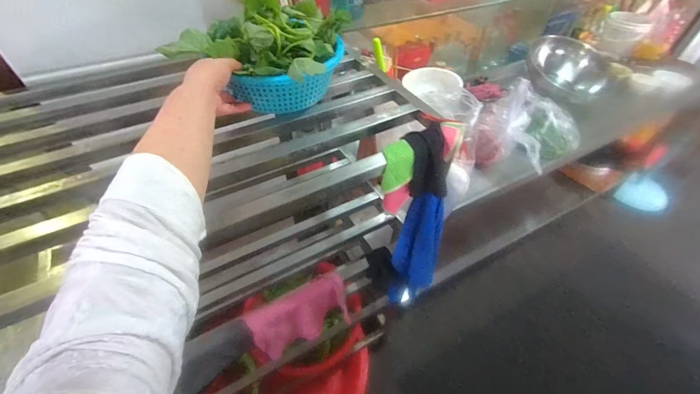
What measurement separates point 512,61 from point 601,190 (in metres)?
0.919

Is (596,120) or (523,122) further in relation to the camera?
(596,120)

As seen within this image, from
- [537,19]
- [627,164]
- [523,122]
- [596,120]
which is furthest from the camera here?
[627,164]

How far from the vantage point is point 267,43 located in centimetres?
47.7

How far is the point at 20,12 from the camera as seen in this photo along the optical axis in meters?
0.583

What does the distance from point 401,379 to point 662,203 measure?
6.450 feet

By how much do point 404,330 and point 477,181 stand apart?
75.1cm

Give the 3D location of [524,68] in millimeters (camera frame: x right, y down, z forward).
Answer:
(726, -535, 1315)

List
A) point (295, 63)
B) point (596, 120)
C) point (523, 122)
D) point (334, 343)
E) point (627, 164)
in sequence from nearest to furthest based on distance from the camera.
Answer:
point (295, 63), point (523, 122), point (334, 343), point (596, 120), point (627, 164)

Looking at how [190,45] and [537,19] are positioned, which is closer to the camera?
[190,45]

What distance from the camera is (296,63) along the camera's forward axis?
48.3cm

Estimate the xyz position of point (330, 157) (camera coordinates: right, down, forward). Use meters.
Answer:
(-0.054, -0.112, 0.894)

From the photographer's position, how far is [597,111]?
1.315 metres

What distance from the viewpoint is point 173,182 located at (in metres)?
0.302

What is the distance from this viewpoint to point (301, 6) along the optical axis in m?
0.557

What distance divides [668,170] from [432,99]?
197.4 centimetres

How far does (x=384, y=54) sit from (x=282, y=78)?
70.1 centimetres

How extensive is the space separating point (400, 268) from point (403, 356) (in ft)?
2.636

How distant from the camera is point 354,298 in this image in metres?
1.144

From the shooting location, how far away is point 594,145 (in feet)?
4.294

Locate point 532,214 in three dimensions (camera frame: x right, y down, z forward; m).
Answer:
(1.079, 0.105, 1.864)

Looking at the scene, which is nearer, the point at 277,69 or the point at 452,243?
the point at 277,69

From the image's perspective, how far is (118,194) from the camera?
277mm
